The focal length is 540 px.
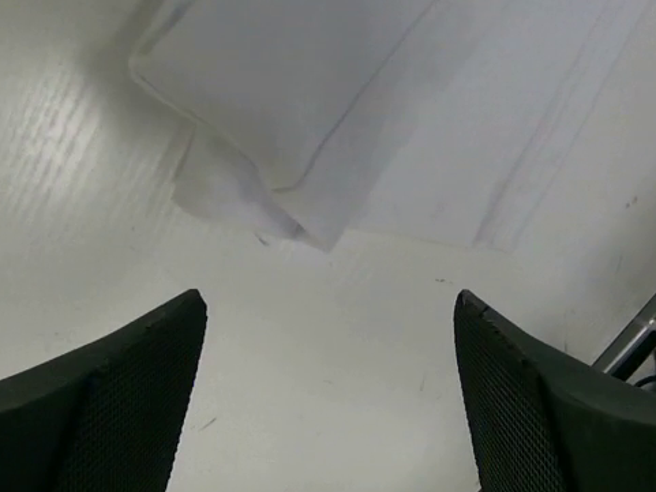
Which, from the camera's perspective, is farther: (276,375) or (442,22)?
(276,375)

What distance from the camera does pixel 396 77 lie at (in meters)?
0.214

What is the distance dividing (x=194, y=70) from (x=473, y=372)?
14.1 cm

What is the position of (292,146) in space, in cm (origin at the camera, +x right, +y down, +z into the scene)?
(-1.4, -4.1, 21.9)

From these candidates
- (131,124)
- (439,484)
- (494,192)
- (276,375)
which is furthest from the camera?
(439,484)

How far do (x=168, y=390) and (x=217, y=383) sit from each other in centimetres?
16.2

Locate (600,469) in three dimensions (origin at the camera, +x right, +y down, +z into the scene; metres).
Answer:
(0.032, 0.026, 0.061)

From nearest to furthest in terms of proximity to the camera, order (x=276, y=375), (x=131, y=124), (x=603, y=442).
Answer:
(x=603, y=442)
(x=131, y=124)
(x=276, y=375)

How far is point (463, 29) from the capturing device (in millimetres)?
210

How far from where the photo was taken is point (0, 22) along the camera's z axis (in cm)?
16.8

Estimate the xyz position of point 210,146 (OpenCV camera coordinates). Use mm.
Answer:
(-45, -39, 209)

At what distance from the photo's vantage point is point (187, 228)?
0.738 ft

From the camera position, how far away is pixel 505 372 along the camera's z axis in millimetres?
98

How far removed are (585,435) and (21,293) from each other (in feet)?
0.718

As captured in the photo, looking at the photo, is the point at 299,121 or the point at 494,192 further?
the point at 494,192

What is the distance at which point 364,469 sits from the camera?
14.03 inches

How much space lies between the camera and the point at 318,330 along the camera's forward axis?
0.278 meters

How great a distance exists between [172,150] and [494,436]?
15.5 centimetres

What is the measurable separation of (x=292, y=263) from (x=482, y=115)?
109 millimetres

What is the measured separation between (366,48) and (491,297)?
165 millimetres

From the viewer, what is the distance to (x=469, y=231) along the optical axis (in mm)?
271

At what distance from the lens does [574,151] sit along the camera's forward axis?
0.265 m

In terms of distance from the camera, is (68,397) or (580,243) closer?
(68,397)
